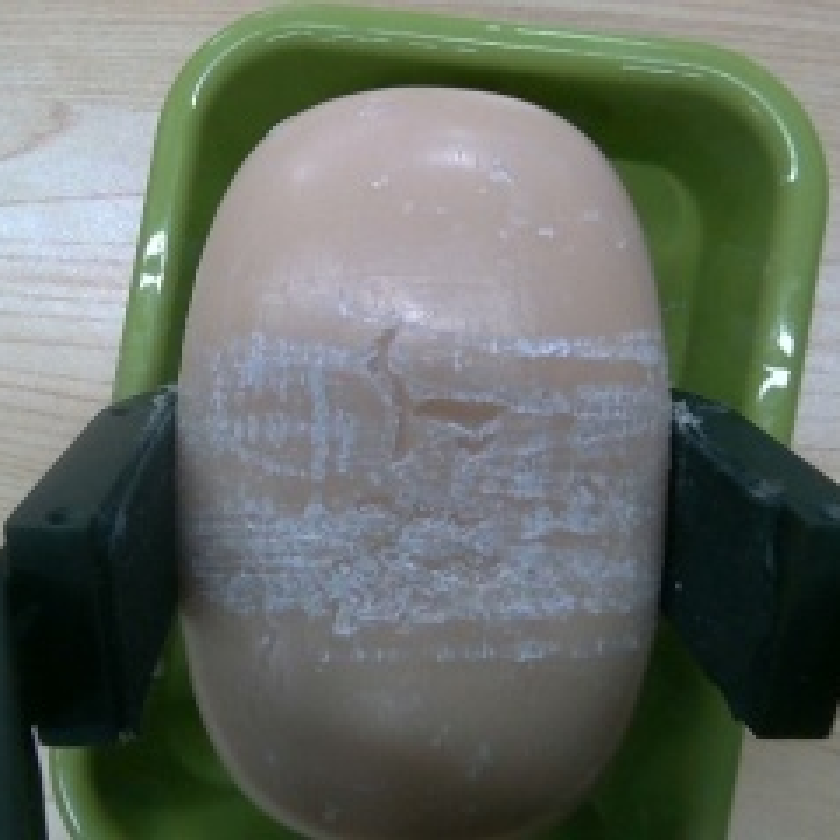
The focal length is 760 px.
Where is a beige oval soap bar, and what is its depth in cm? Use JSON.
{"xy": [425, 414], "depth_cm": 6.6}
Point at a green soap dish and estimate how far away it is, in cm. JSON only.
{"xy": [694, 120], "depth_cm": 10.1}
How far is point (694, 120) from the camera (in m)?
0.101
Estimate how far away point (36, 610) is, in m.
0.064
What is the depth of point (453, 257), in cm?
6.9
